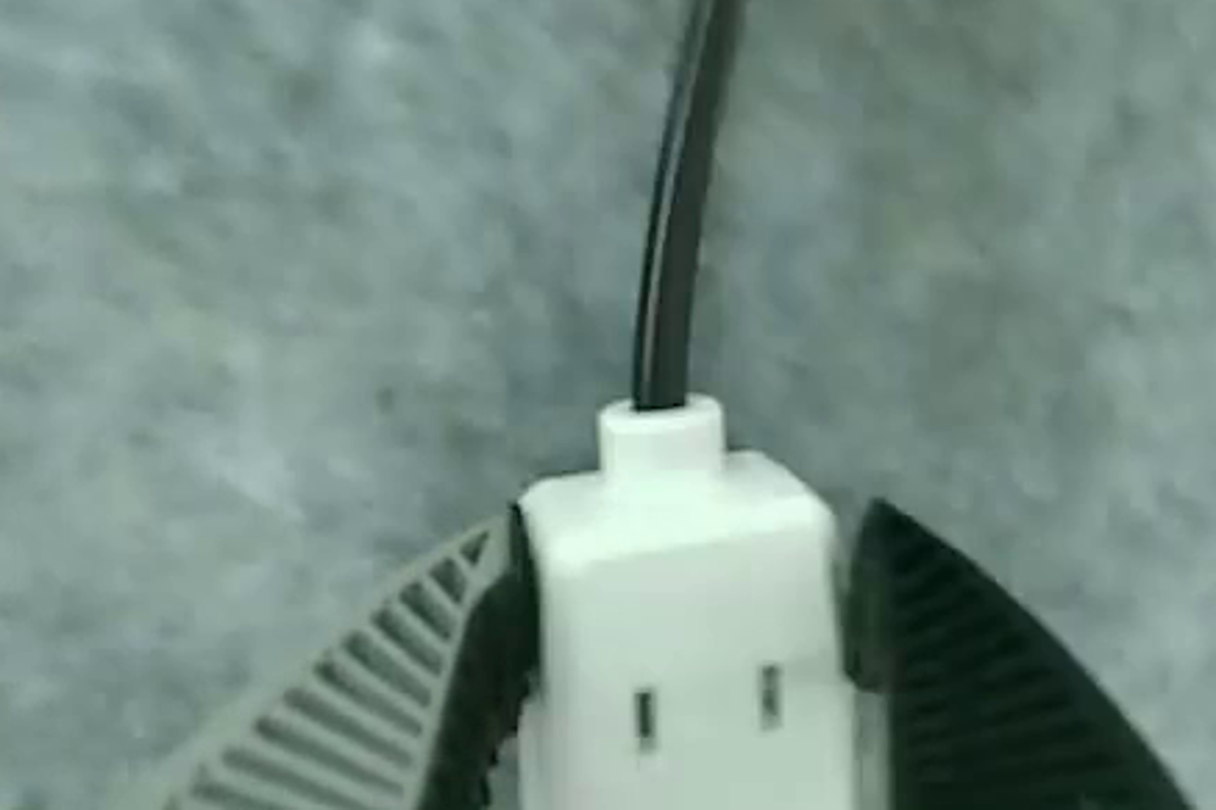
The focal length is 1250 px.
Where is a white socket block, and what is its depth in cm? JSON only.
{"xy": [688, 766], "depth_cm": 11.2}
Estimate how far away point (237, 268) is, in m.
0.114
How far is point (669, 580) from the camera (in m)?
0.110
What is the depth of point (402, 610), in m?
0.104
